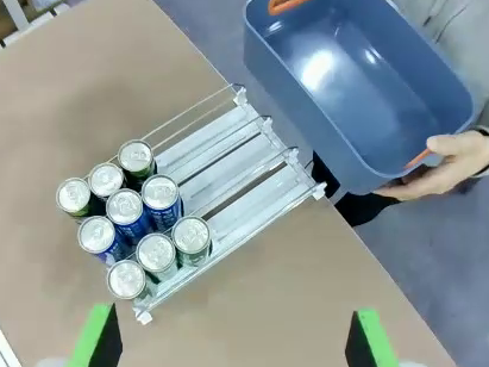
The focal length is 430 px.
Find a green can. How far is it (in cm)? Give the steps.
Location: (192, 234)
Edges: (173, 241), (211, 241)
Apparent span = 211 - 173 = 38 px
Physical span ≈ 5.1 cm
Distance = focal length × physical span / apparent span = 430 × 5.1 / 38 = 57.7 cm
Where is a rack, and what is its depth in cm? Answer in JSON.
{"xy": [239, 178], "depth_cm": 74.1}
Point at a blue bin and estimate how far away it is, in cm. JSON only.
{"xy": [365, 88], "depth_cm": 56.7}
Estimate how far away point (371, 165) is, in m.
0.526
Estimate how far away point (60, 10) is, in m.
1.904
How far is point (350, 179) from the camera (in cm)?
49.4
